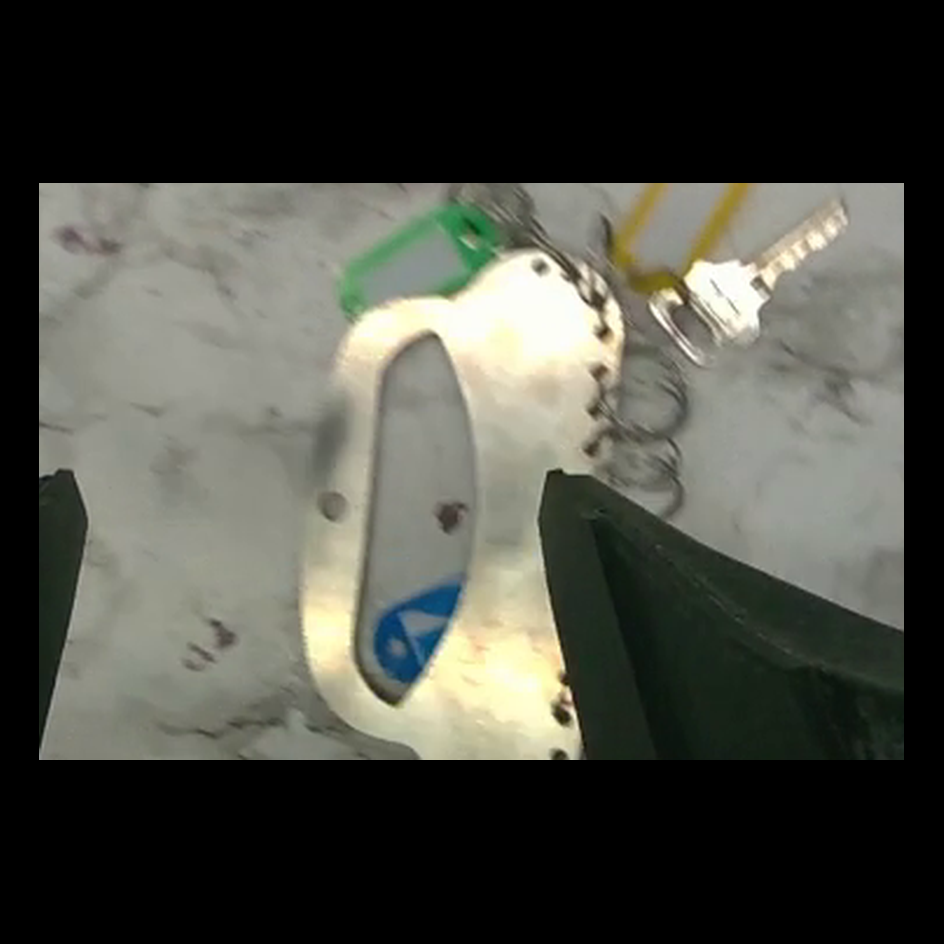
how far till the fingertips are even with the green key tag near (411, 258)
approx. 0.115 m
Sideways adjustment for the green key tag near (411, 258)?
right by 0.026 m
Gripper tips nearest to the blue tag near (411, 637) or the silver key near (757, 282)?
the blue tag
